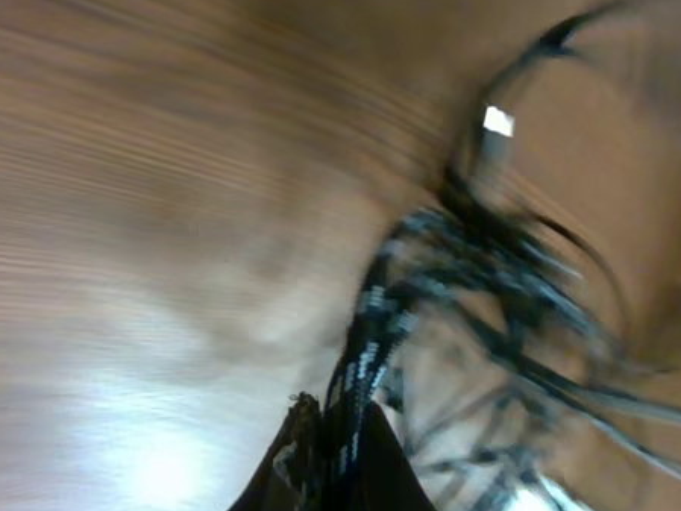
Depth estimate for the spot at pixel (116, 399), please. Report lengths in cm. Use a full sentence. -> Measured from the camera, the spot at pixel (116, 399) is 19.3 centimeters away.
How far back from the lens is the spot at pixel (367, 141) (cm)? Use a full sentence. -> Seen from the camera, the spot at pixel (367, 141) lies at a depth of 23.3 centimeters.
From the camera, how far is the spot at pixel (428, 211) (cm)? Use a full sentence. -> The spot at pixel (428, 211) has a depth from the camera of 29.0 centimeters.
